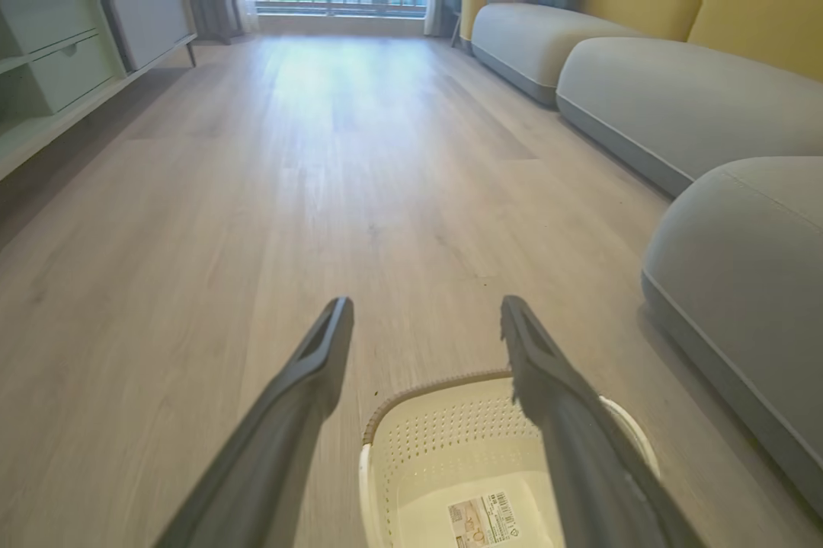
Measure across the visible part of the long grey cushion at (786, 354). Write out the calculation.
Actual size ≈ 45.7 cm
Edges: (786, 158), (786, 471)
Size in pixels = 471 − 158 = 313 px
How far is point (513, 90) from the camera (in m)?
2.10
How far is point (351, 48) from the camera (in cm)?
274.9
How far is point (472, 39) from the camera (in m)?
2.59
